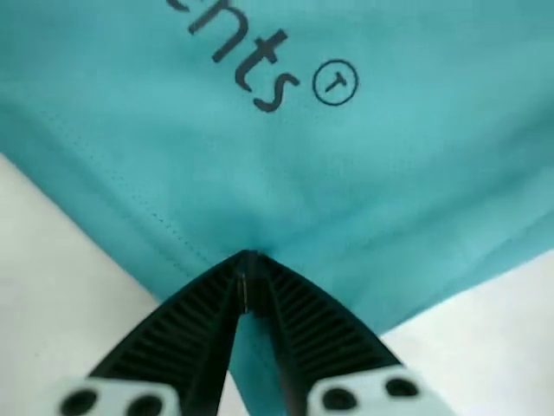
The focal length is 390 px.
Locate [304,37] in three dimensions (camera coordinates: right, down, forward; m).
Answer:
(0.008, -0.048, 0.111)

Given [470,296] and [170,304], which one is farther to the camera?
[470,296]

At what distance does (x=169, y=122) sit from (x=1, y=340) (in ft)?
0.34

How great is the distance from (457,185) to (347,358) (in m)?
0.07

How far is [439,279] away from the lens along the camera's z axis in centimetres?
12.6

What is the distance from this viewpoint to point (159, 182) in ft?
0.40

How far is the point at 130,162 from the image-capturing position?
0.397 feet

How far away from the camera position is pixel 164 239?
12.7 cm

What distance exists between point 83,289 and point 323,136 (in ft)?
0.31

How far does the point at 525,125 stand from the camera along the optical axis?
0.12 m

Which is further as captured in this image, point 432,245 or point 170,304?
point 432,245

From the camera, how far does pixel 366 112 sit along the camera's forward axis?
0.12m

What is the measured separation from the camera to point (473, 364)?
13.3 centimetres

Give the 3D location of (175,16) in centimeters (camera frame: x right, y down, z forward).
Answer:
(-2.8, -5.3, 10.9)

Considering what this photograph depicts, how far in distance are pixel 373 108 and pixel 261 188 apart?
4.2cm

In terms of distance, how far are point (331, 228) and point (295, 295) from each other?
0.105ft

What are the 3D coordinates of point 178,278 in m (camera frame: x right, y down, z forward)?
(-0.032, 0.023, 0.130)

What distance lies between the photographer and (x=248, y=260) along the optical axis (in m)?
0.12

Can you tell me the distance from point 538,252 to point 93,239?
5.55 inches

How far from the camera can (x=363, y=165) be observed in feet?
0.40
